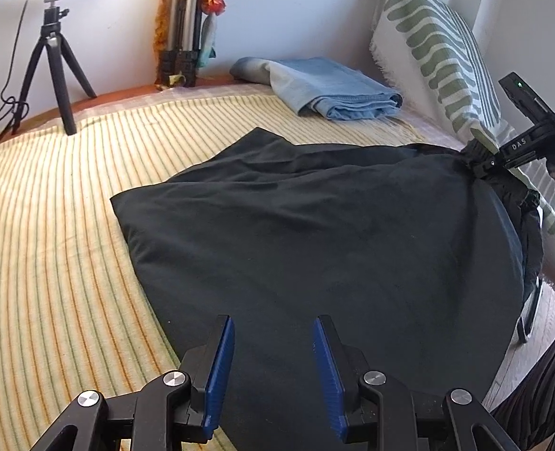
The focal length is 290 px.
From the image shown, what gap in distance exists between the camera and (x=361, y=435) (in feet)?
0.200

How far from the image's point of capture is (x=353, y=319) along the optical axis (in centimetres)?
17.3

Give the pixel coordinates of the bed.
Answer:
[17, 265]

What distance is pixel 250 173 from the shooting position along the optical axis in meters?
0.262

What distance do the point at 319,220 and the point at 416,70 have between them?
684 mm

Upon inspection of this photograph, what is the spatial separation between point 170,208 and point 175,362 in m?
0.113

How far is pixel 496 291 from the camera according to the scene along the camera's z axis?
0.660 ft

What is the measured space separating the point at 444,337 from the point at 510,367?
28.90 inches

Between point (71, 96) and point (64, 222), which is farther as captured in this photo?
point (71, 96)

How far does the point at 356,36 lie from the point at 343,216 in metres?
0.753

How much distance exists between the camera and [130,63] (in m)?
0.429

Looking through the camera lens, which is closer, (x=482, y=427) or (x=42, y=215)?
(x=482, y=427)

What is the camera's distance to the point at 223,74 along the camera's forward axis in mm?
571

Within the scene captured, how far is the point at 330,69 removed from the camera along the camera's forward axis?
57.6 centimetres

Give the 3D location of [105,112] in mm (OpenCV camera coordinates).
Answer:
(-253, -172, 358)

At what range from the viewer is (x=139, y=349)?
0.141 m

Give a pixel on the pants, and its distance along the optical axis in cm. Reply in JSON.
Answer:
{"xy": [325, 236], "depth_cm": 21.7}

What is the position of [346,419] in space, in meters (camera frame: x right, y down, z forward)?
(0.018, 0.051, 0.063)

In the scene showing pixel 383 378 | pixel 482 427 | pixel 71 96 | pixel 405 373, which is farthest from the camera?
pixel 71 96
